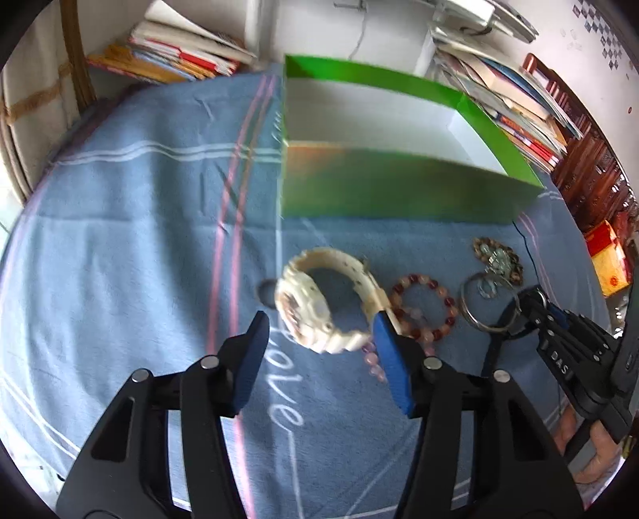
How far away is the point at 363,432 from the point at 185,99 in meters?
0.438

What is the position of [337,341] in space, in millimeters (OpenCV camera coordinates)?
(10, 47, 125)

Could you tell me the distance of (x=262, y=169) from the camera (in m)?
0.216

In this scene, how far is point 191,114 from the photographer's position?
25.5 cm

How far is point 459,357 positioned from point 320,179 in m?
0.167

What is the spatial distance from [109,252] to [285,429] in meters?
0.194

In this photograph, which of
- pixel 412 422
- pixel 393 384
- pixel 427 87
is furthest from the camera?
pixel 427 87

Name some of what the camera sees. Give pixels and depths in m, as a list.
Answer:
- blue cloth (140, 240): 0.162 m
- white watch (320, 300): 0.125 m

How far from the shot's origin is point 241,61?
11.91 inches

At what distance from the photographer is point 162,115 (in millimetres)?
248

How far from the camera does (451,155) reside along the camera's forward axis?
0.284m

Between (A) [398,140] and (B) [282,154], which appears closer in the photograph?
(B) [282,154]

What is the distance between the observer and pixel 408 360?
2.94 inches

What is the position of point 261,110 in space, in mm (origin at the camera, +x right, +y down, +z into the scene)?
(-73, -182, 269)

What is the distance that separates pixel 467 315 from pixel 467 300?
0.014m

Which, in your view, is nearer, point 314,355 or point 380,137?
point 314,355

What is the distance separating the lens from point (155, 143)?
0.214 meters

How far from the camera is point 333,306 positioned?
164 millimetres
